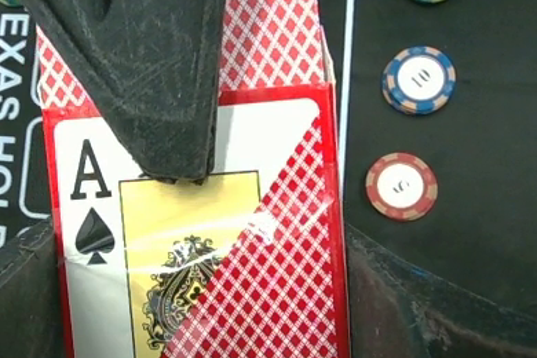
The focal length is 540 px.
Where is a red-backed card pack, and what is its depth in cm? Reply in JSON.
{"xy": [207, 333], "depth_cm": 11.6}
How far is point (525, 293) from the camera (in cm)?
32.1
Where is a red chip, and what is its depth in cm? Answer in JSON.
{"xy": [399, 182], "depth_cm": 32.7}
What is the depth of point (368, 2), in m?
0.353
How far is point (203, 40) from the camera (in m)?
0.099
